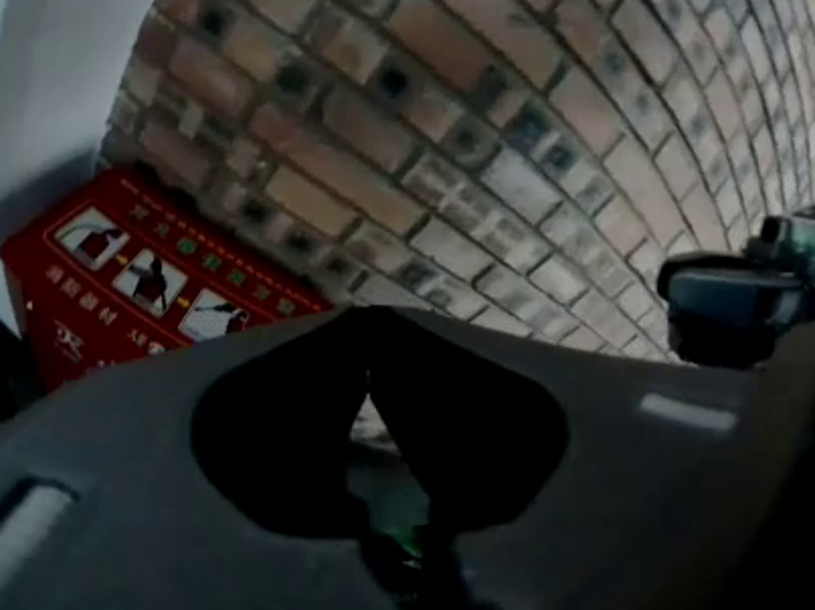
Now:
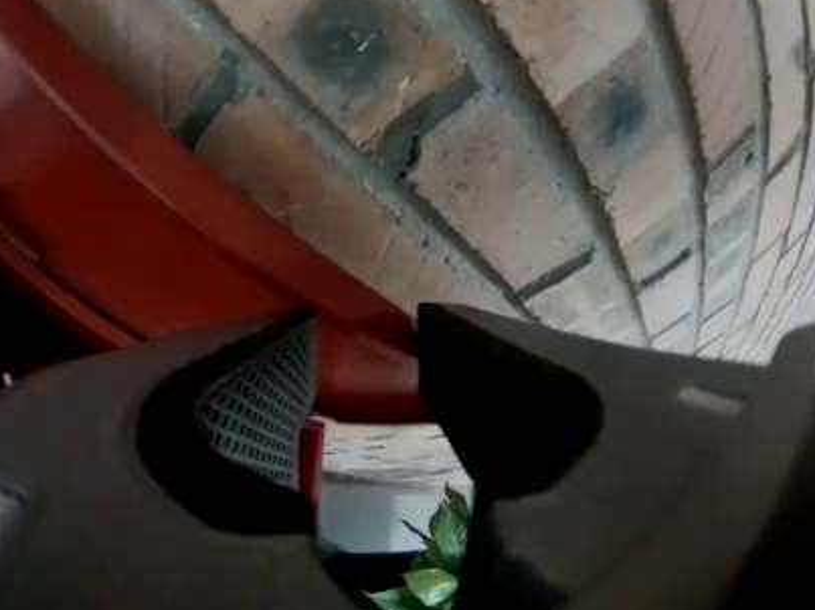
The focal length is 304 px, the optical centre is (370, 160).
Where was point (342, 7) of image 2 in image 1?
[288, 70]
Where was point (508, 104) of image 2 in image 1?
[346, 89]
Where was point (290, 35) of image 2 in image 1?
[275, 81]
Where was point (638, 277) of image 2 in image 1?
[472, 166]
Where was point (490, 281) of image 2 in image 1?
[377, 171]
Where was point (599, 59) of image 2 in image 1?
[376, 64]
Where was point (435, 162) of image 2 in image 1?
[330, 115]
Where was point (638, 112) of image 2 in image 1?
[405, 78]
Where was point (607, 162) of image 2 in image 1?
[401, 102]
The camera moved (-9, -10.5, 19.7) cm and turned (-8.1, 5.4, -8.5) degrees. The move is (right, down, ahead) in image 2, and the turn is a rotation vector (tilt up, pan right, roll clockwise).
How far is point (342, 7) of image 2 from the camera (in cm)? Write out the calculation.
Match in image 1: (288, 70)
Lens distortion: too large to triangulate
Depth ≈ 9.2 cm
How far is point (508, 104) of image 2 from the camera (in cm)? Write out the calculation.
Match in image 1: (346, 89)
Lens distortion: small
Without the rotation = (346, 89) rotated by (8.1, -5.4, 8.5) degrees = (330, 36)
Shift in x = 330 - 508 = -178 px
Pixels from centre = 330 - 370 = -40 px
Depth = (focal length × move right - pixels from centre × move ahead) / shift = (304 × (-9) - (-40) × 19.7) / (-178) = (-2736 - (-788)) / (-178) = -1948 / (-178) = 10.9 cm
